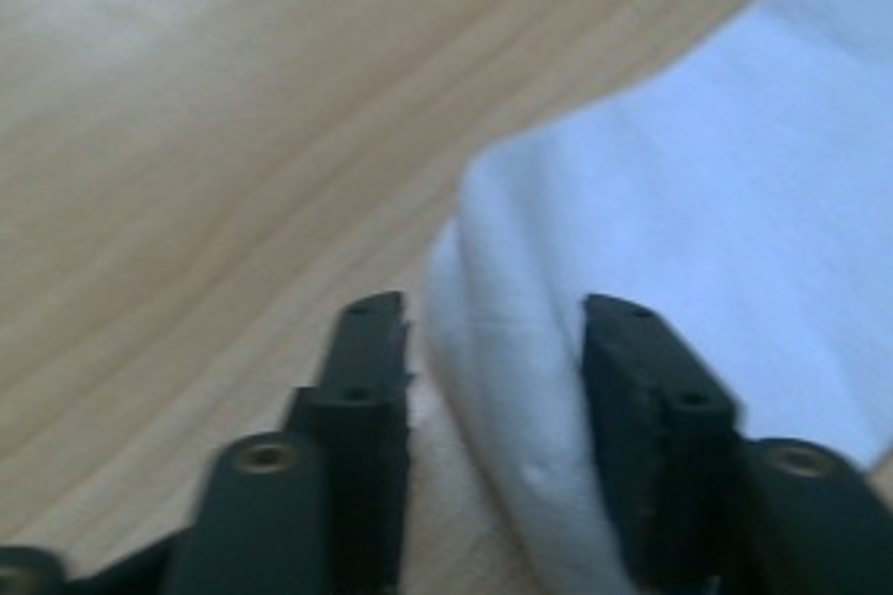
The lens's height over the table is 0.12 metres.
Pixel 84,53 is 0.00 metres above the table.
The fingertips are 0.02 metres off the table.
